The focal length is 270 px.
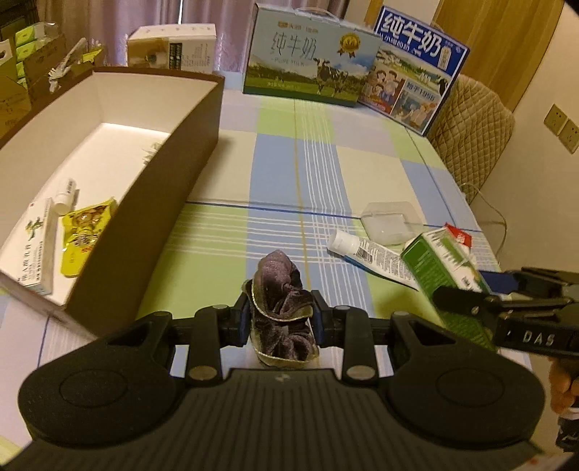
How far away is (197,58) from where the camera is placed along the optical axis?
43.7 cm

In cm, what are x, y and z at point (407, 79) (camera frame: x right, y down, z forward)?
(29.9, -36.1, 52.8)

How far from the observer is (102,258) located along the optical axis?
0.149 m

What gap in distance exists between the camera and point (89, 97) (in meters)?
0.322

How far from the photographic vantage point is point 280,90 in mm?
537

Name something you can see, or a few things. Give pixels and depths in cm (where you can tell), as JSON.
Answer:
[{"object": "yellow packet", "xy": [85, 235], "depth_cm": 24.7}, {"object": "brown open box", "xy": [169, 203], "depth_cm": 27.1}, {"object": "white carton", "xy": [34, 246]}, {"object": "small white tube", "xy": [67, 196], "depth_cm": 26.2}, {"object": "padded chair", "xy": [473, 134], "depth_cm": 69.5}, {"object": "dark purple scrunchie", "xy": [284, 315], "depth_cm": 13.0}]

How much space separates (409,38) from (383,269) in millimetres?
531

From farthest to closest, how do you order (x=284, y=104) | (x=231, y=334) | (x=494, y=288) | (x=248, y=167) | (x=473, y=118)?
(x=473, y=118), (x=284, y=104), (x=248, y=167), (x=494, y=288), (x=231, y=334)

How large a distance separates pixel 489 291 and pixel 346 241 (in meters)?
0.175

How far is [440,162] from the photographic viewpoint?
55.2 cm

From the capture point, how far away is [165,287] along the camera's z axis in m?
0.256

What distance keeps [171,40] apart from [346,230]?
0.467 metres

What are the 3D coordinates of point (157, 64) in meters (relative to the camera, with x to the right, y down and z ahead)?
(-0.248, -0.326, 0.418)

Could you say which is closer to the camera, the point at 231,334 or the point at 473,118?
the point at 231,334

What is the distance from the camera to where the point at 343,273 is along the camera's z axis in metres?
0.315

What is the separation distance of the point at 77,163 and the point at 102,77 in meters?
0.148

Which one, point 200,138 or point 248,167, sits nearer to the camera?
point 200,138

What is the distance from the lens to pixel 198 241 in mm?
300
